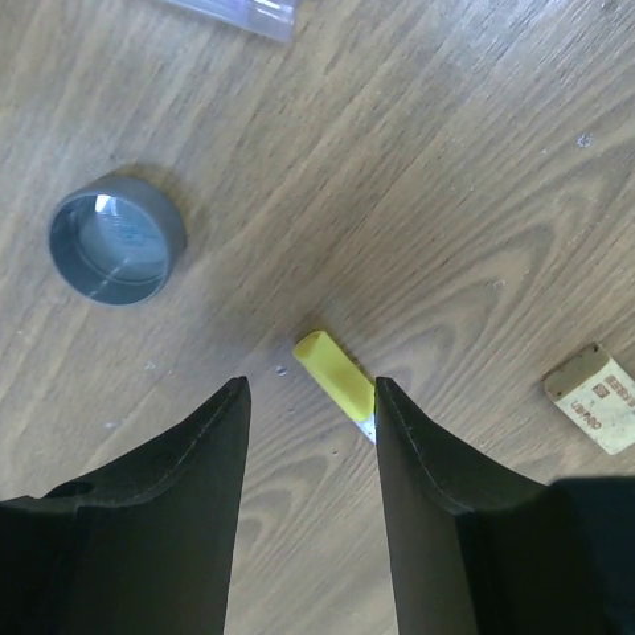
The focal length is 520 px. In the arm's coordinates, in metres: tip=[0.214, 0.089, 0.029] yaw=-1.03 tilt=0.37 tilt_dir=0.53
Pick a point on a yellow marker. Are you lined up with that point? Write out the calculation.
Yellow marker: pixel (318, 351)
Going straight down, the gripper lands at: (311, 366)
Error right in the picture ~ 0.001 m
Error up in the picture ~ 0.004 m
Picture right, in the arm's axes = (cos(yaw), sin(yaw)) = (cos(-1.03), sin(-1.03)) = (0.515, -0.857)
Picture up, in the arm's axes = (-sin(yaw), cos(yaw)) = (0.857, 0.515)
Move = error right * picture right + error up * picture up = 0.001 * (0.515, -0.857) + 0.004 * (0.857, 0.515) = (0.004, 0.001) m
New position = tip + move = (0.214, 0.089) + (0.004, 0.001) = (0.218, 0.090) m
Distance to move = sqrt(0.004**2 + 0.001**2) = 0.004 m
Lined up (within 0.02 m)? 0.004 < 0.02, so yes
